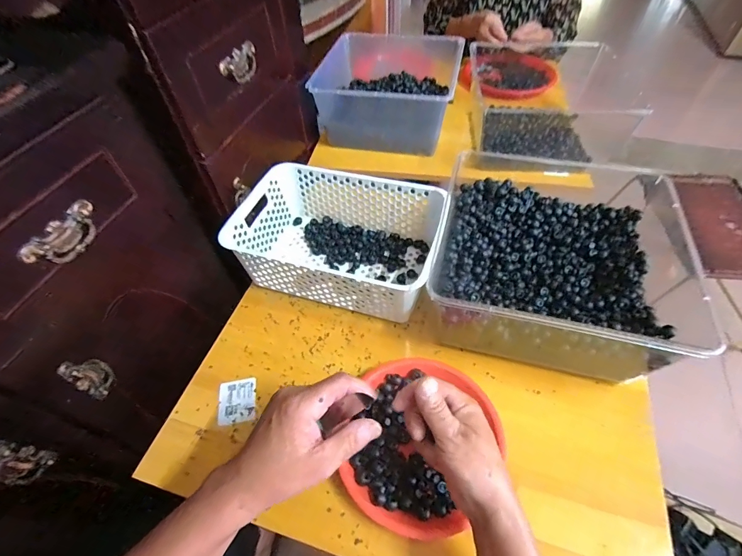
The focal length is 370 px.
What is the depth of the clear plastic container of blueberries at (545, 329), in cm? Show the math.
Edges: (427, 285), (705, 287)
True span: about 39.7 cm
Span in pixels = sqrt((705 - 427)^2 + (287 - 285)^2) = 278 px
Distance from the camera = focal length * true span / span in pixels = 370 * 39.7 / 278 = 52.8 cm
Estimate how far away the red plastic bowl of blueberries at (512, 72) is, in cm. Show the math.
Edges: (475, 73), (557, 73)
True span: about 22.7 cm
Span in pixels = 557 - 475 = 82 px
Distance from the camera = focal length * true span / span in pixels = 370 * 22.7 / 82 = 102.4 cm
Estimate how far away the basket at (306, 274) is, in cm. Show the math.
Edges: (223, 224), (428, 278)
True span: about 34.3 cm
Span in pixels = sqrt((428 - 223)^2 + (278 - 224)^2) = 212 px
Distance from the camera = focal length * true span / span in pixels = 370 * 34.3 / 212 = 59.9 cm
